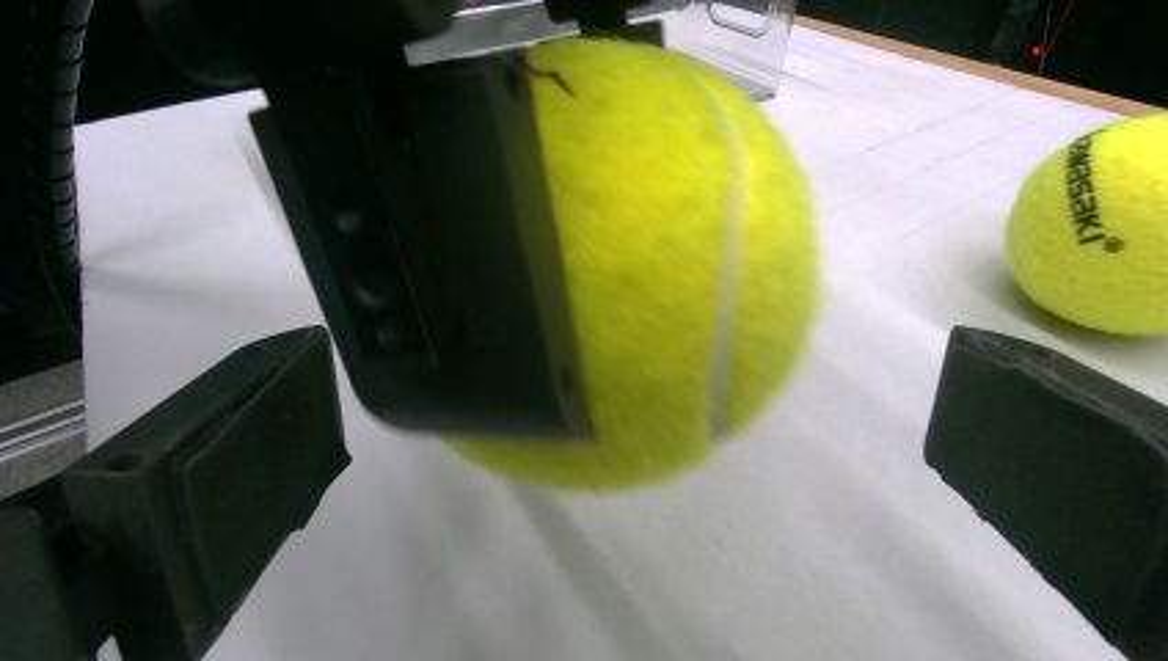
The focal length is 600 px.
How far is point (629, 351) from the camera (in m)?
0.062
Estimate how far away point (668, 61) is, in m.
0.070
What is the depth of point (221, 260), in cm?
23.1
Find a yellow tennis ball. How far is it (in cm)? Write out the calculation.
Pixel: (1089, 218)
Opposite edges: (1088, 136), (1088, 326)
Span in pixels = 326 - 136 = 190 px
Actual span ≈ 5.7 cm
Depth = focal length · actual span / span in pixels = 600 · 5.7 / 190 = 18.0 cm
